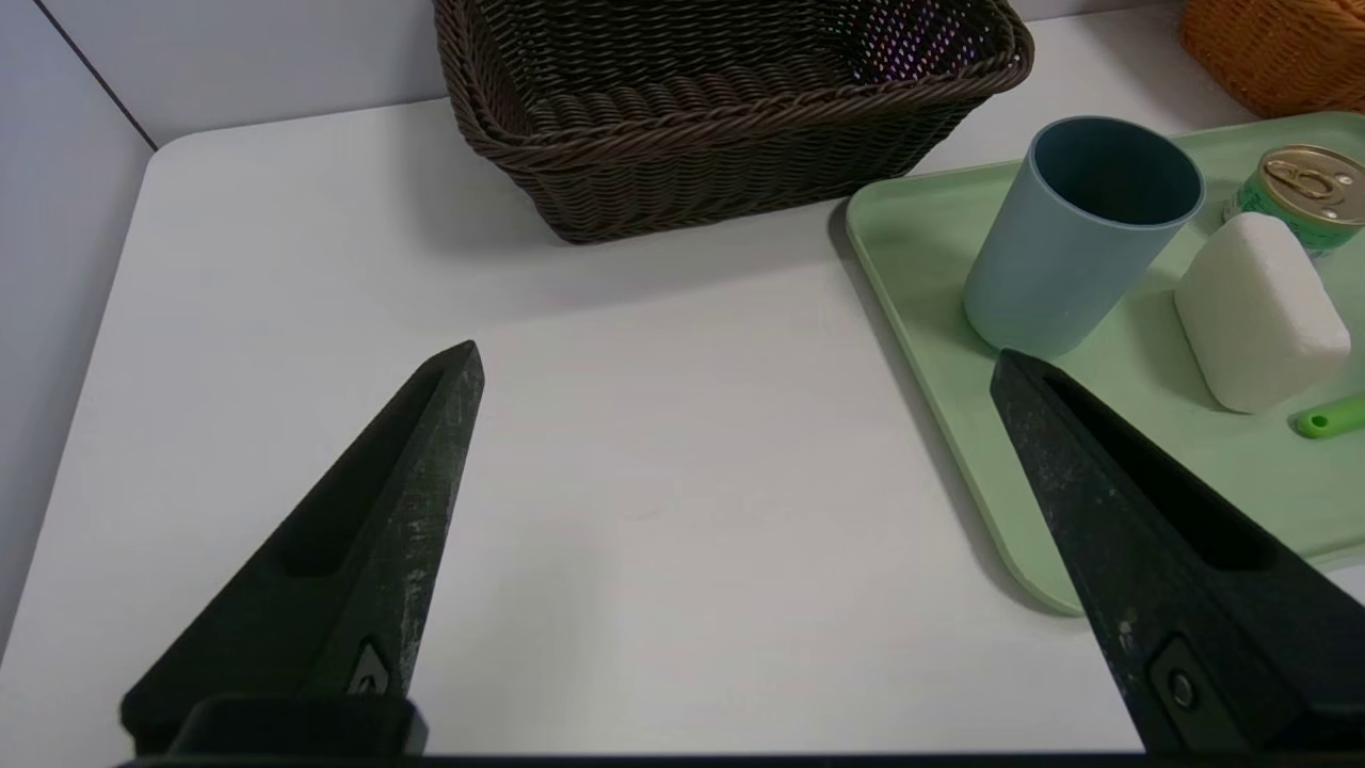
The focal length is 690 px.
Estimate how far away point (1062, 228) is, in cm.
28.4
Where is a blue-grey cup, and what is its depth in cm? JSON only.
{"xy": [1106, 190], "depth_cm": 32.6}
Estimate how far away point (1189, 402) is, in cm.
34.7
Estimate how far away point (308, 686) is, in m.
0.062
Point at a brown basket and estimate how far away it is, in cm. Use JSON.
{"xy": [689, 147], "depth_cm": 32.9}
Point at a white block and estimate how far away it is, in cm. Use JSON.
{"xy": [1267, 334], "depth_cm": 30.9}
